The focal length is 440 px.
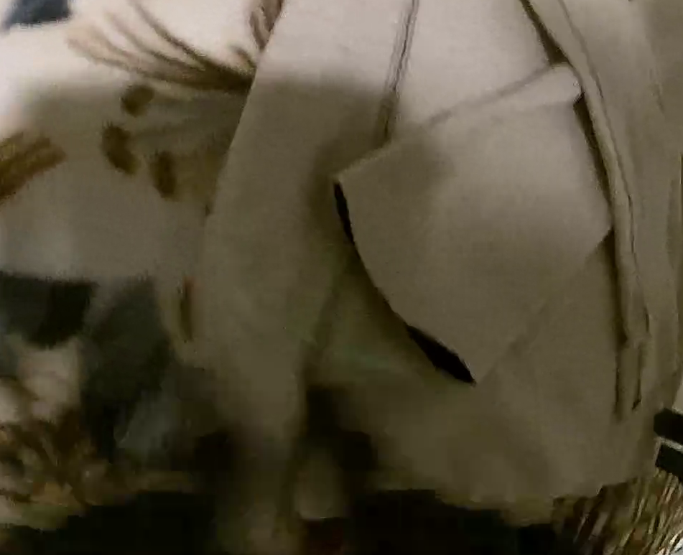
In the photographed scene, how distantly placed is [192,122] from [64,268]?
0.166 feet

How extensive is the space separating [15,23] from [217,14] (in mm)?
59

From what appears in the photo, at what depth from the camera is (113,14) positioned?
0.303 ft

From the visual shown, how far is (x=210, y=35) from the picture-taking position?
0.102 meters

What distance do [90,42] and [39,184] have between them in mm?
41

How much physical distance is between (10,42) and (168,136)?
0.056 m

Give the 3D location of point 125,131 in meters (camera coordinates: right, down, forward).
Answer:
(-0.055, -0.038, 0.099)

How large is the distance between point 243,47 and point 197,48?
0.041 ft

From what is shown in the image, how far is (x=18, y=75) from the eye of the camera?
0.084 meters

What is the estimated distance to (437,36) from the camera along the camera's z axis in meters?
0.121

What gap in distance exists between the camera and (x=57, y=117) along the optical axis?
0.091 m

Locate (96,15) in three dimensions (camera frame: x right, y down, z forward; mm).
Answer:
(-64, -72, 90)

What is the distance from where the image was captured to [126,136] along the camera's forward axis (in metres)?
0.099

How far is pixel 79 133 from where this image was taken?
0.307ft

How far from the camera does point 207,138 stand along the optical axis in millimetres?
108

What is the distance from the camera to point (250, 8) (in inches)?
4.16

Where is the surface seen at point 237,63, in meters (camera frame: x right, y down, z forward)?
(-0.027, -0.058, 0.106)

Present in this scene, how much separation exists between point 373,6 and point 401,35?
1.2 cm
